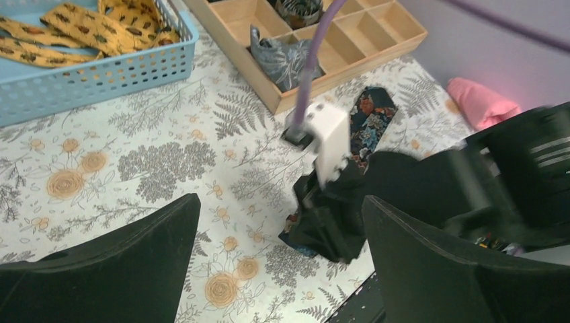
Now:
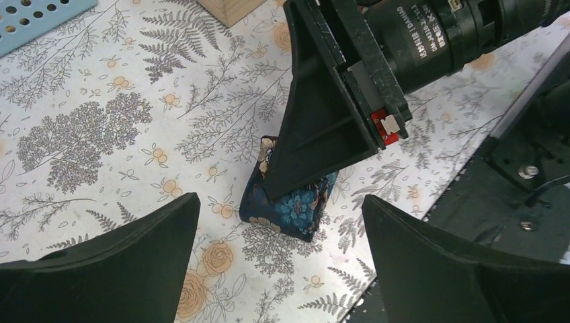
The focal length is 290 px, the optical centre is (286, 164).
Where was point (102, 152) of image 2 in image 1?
[178, 179]
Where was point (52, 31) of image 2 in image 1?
[155, 87]
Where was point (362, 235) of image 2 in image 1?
[342, 270]
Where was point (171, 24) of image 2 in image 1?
[236, 103]
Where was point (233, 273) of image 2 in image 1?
[256, 280]
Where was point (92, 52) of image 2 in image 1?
[180, 108]
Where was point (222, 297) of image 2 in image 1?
[247, 295]
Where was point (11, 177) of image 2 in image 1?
[110, 183]
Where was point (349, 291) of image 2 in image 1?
[330, 306]
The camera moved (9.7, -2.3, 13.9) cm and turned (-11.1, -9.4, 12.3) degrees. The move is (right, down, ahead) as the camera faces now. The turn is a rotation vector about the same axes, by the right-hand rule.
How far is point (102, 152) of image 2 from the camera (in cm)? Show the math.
In image 1: (178, 179)
Lens distortion: small
Corrected for the turn = (178, 179) rotated by (11.1, 9.4, -12.3) degrees = (229, 140)
Shift in x = 229 - 102 = 127 px
Pixels from centre = 229 - 286 = -57 px
Depth = (focal length * move right - pixels from centre * move ahead) / shift = (290 * 9.7 - (-57) * 13.9) / 127 = (2813 - (-792.3)) / 127 = 3605.3 / 127 = 28.4 cm
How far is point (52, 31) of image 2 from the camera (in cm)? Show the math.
In image 1: (155, 87)
Lens distortion: small
Corrected for the turn = (155, 87) rotated by (11.1, 9.4, -12.3) degrees = (183, 56)
Shift in x = 183 - 52 = 131 px
Pixels from centre = 183 - 286 = -103 px
Depth = (focal length * move right - pixels from centre * move ahead) / shift = (290 * 9.7 - (-103) * 13.9) / 131 = (2813 - (-1431.7)) / 131 = 4244.7 / 131 = 32.4 cm
